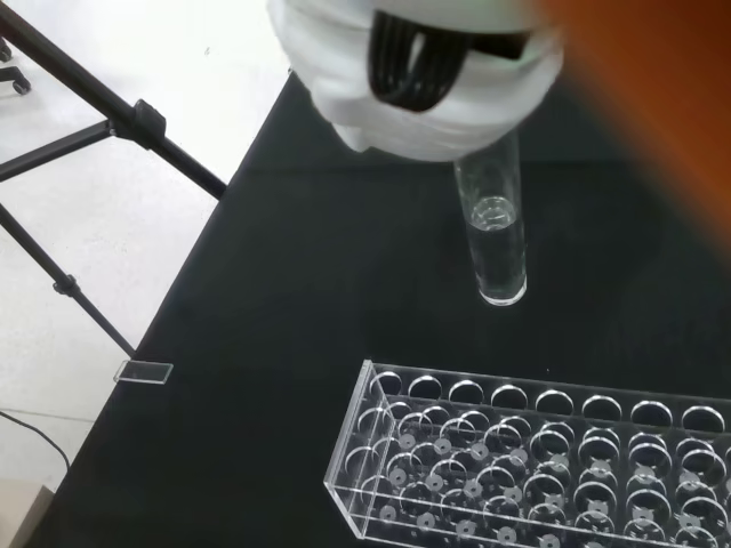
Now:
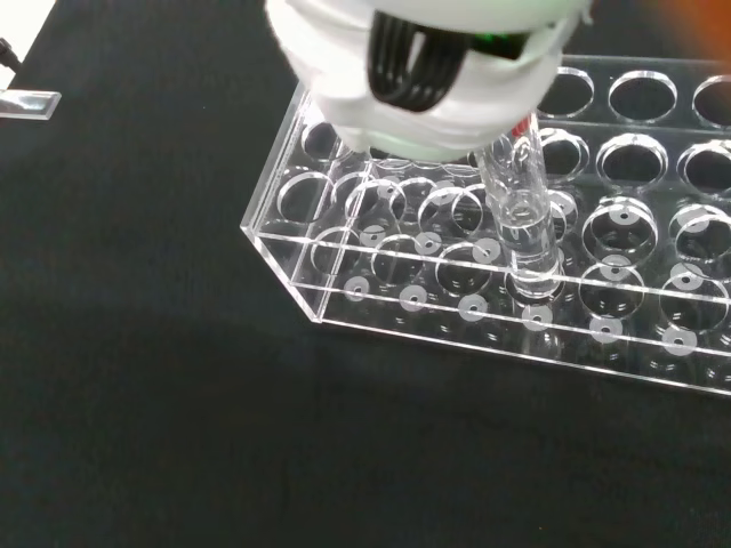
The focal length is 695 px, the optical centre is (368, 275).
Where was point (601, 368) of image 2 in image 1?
out of view
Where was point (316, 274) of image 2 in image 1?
[362, 506]
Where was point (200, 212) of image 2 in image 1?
[276, 457]
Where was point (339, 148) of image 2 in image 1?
[376, 422]
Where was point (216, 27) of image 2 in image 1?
[283, 320]
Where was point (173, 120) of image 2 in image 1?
[254, 387]
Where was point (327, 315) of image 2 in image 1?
[367, 533]
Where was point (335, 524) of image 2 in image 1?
out of view
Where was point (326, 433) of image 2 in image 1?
out of view
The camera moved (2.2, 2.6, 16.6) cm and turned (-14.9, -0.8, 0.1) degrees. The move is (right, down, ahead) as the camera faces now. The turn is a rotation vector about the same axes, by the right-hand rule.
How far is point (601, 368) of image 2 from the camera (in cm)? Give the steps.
Match in image 1: out of view, so can't triangulate
Depth by eye: about 24.8 cm
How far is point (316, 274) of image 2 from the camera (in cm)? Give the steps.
Match in image 1: (362, 506)
Lens distortion: small
Without the rotation = (362, 506) rotated by (14.9, 0.8, -0.1) degrees = (372, 317)
Disparity in x = 372 - 316 = 56 px
Pixels from centre = 372 - 368 = 4 px
Depth = (focal length * move right - pixels from centre * move ahead) / disparity = (695 * 2.2 - 4 * 16.6) / 56 = (1529 - 66.4) / 56 = 1462.6 / 56 = 26.1 cm
